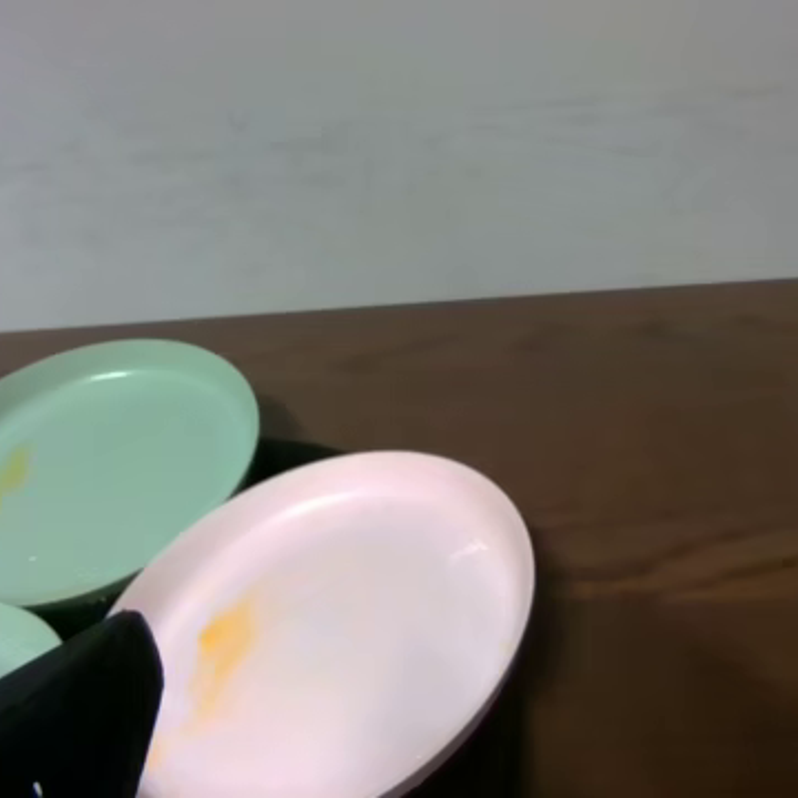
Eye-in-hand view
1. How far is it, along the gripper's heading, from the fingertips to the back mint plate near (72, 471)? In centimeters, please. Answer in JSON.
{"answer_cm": 26.8}
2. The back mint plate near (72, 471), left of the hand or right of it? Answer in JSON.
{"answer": "left"}
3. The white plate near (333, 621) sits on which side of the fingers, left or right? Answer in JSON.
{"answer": "left"}
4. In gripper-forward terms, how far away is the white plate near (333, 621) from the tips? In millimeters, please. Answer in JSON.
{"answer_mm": 166}
